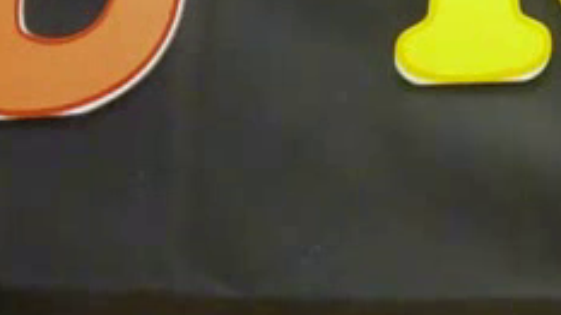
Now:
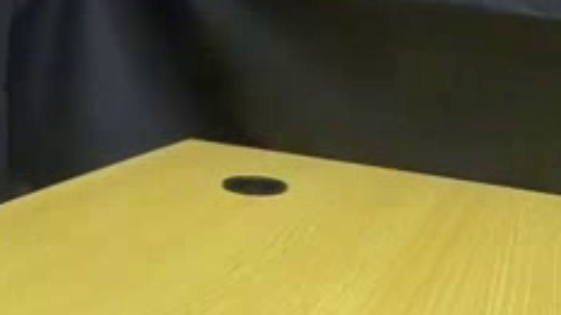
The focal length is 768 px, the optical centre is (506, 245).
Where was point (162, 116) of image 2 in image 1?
out of view
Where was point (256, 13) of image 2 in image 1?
out of view
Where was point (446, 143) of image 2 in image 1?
out of view
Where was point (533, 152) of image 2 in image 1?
out of view
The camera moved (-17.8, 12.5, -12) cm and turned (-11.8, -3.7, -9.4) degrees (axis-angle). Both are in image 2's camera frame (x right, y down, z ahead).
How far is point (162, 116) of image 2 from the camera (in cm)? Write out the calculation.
Same point in image 1: out of view, so can't triangulate
Estimated depth ~ 69.6 cm
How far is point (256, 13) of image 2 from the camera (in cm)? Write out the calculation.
Same point in image 1: out of view, so can't triangulate
Estimated depth ~ 65.7 cm
